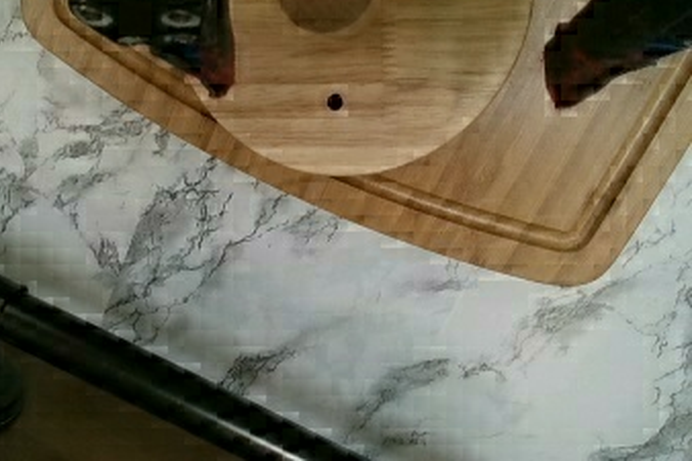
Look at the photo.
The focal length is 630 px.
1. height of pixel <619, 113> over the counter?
Its height is 1.8 cm.
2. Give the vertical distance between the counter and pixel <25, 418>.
Its height is 7.5 cm.
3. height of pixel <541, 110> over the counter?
Its height is 1.9 cm.
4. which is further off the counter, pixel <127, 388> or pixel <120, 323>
It's pixel <127, 388>.
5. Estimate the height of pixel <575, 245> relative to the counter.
Its height is 1.8 cm.
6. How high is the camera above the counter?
It's 30.2 cm up.
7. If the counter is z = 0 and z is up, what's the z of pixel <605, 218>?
It's 1.7 cm up.
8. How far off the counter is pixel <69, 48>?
Its height is 1.8 cm.
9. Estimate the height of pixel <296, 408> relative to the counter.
It's 0.0 cm up.
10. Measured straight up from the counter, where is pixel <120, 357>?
Its height is 8.1 cm.
